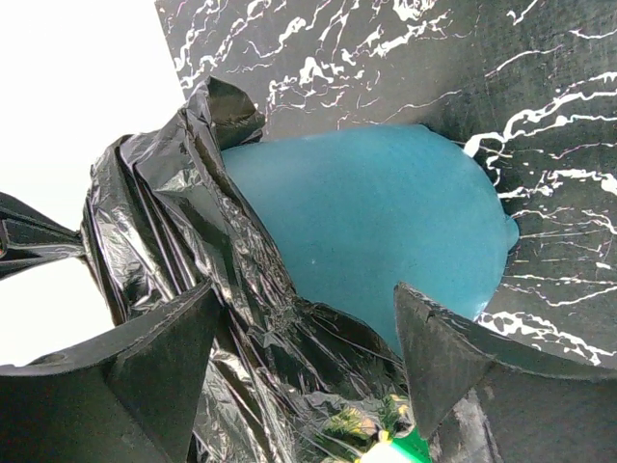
Robot, how far are your fingertips from the bag near 174,222? Answer: 5.6 centimeters
Compute the lateral displacement of the teal trash bin near 376,222 from the center of the fingertips. Answer: right 3.8 centimeters
If the end effector travels 7.4 centimeters straight along where it's pointed, does it stop short of the teal trash bin near 376,222? Answer: no
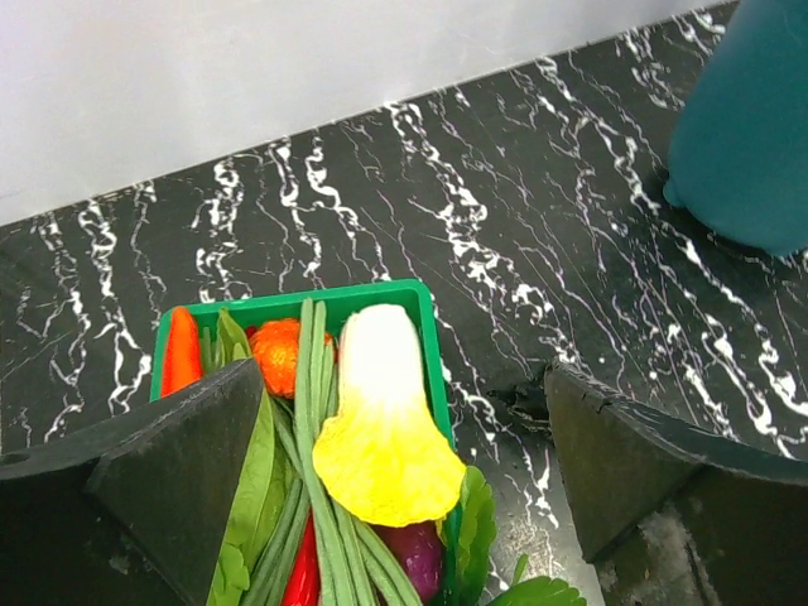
Robot, how far are your fingertips from the yellow-white vegetable? Answer: 22.1 centimeters
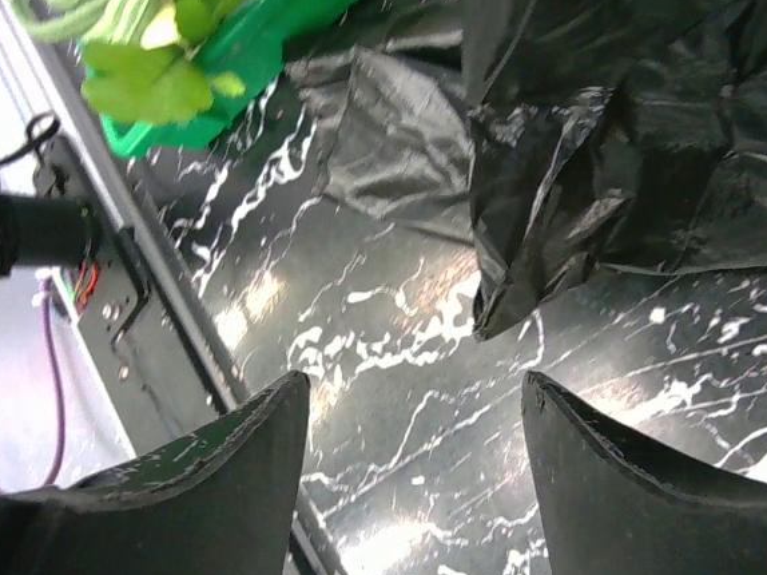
Robot, how far are your fingertips from the veggie tray near 278,19? Answer: 24.3 centimeters
